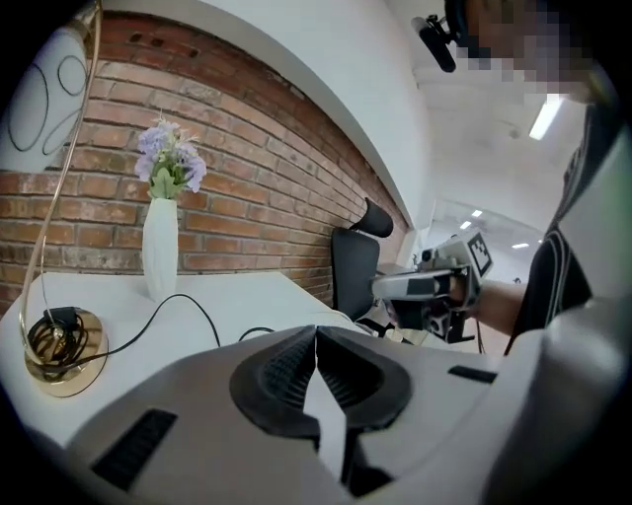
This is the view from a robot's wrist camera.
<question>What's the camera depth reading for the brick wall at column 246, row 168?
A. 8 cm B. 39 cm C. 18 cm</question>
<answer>B. 39 cm</answer>
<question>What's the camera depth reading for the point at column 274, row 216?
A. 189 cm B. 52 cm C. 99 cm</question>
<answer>B. 52 cm</answer>
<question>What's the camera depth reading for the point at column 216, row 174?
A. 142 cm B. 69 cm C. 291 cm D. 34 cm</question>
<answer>D. 34 cm</answer>
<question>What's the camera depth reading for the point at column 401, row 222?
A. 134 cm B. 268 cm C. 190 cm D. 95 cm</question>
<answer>C. 190 cm</answer>
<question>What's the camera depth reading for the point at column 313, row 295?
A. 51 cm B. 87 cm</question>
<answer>B. 87 cm</answer>
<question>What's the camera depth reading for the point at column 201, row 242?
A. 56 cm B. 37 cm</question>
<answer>B. 37 cm</answer>
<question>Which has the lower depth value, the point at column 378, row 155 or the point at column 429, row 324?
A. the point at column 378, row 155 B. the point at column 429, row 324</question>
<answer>B. the point at column 429, row 324</answer>
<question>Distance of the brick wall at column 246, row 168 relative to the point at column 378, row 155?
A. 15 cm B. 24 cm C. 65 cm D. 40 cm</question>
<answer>C. 65 cm</answer>
